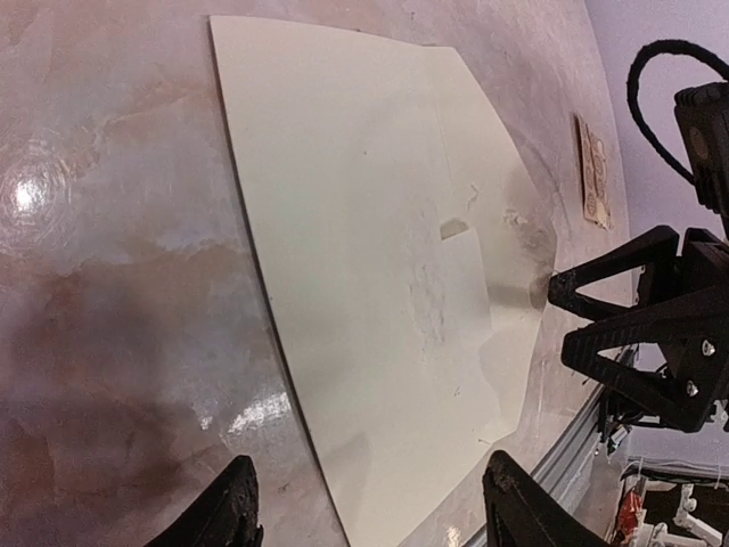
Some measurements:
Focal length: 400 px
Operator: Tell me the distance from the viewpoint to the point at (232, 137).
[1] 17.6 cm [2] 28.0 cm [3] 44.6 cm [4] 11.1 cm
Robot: 4
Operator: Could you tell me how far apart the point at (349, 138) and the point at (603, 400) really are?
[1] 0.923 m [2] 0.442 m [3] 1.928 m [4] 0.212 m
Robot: 2
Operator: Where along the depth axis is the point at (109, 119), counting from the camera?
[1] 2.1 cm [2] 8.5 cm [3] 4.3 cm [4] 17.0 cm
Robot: 2
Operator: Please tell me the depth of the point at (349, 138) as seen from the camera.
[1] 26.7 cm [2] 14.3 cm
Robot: 2
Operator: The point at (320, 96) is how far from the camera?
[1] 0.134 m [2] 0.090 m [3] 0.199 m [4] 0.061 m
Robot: 1
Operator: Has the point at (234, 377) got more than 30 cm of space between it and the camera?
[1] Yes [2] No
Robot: 2
